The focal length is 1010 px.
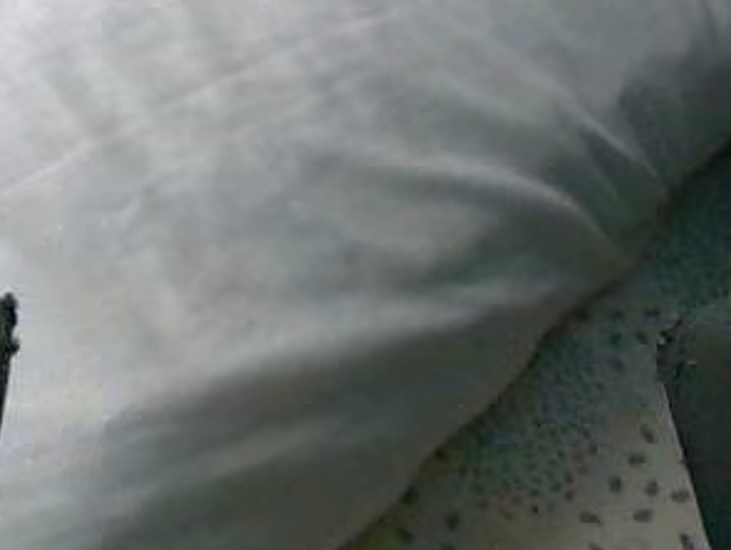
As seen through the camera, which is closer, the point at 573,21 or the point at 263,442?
the point at 263,442

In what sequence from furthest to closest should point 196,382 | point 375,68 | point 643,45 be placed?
point 643,45 > point 375,68 > point 196,382

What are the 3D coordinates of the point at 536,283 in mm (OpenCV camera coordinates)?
(58, 3, 358)

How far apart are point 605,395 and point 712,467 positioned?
1.237 feet

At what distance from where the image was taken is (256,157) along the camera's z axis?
0.988ft

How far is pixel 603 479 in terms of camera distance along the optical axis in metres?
0.438

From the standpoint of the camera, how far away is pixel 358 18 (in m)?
0.338

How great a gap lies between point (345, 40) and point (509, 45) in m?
0.063

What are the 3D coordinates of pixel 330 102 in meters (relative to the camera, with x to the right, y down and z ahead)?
(-0.011, -0.054, 0.319)

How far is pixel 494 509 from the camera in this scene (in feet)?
1.394

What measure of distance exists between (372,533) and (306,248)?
161 mm

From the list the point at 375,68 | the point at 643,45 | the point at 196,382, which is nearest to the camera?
the point at 196,382

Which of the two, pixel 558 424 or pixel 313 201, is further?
pixel 558 424

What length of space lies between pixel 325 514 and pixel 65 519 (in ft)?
0.292

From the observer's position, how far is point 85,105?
0.293 m

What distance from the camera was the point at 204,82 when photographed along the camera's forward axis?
12.11 inches

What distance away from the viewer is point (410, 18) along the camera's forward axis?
346 mm

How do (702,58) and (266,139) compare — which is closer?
(266,139)

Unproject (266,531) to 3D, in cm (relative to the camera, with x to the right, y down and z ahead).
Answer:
(-2.8, 7.1, 28.0)

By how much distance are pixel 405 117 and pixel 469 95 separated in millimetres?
29

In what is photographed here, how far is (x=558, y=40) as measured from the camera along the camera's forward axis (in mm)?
373

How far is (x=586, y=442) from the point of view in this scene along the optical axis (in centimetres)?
44.9

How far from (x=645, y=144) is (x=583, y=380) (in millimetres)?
120
